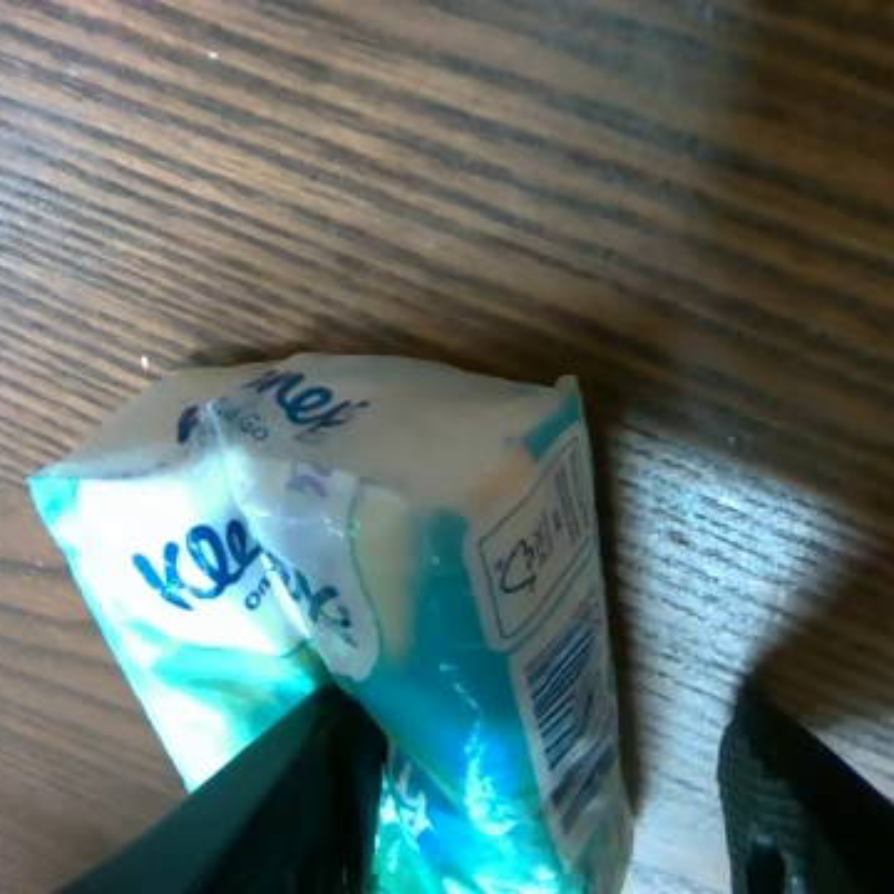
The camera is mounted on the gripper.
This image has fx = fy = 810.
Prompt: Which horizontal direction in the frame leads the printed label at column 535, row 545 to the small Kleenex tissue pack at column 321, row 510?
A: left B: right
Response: A

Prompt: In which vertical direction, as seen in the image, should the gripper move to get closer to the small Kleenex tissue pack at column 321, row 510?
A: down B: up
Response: B

